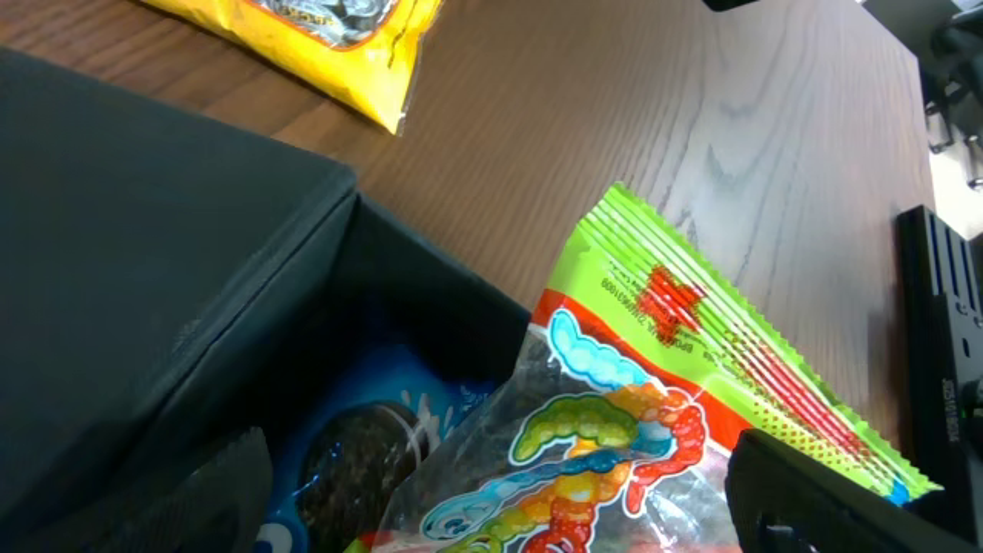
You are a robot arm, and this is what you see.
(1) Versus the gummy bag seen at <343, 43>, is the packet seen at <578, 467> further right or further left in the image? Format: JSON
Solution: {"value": "right"}
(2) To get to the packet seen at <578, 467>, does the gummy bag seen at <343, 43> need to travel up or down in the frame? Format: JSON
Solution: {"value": "down"}
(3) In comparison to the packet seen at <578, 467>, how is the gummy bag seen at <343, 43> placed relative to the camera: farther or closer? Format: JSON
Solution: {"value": "farther"}
